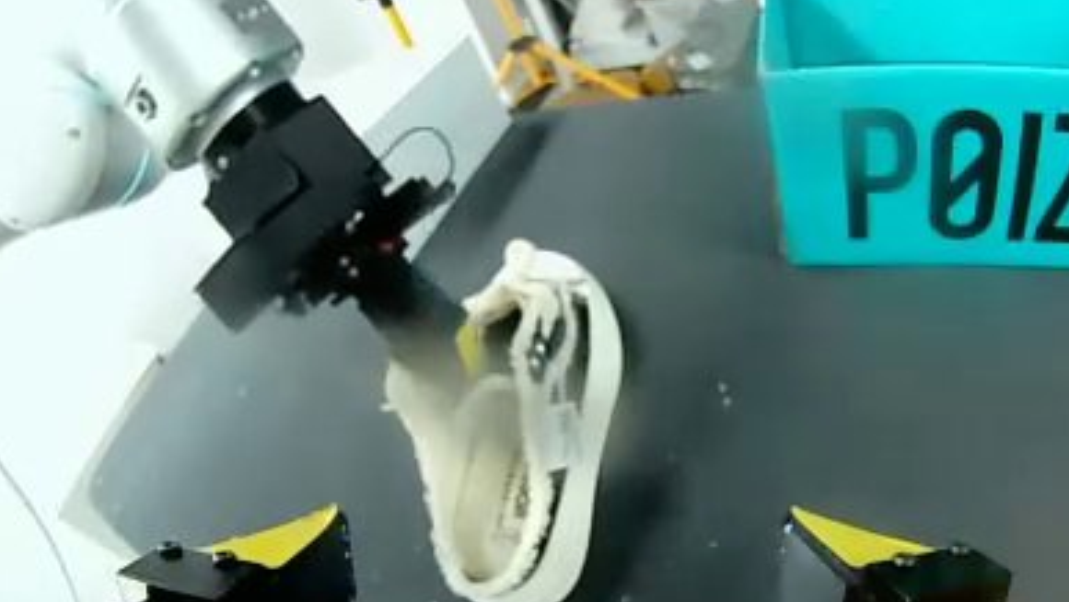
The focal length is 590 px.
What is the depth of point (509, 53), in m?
2.184
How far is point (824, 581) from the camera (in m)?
0.085
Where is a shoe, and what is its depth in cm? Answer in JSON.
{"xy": [506, 448], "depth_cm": 32.4}
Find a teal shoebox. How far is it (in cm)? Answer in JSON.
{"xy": [973, 106], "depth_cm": 26.4}
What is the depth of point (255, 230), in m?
0.212
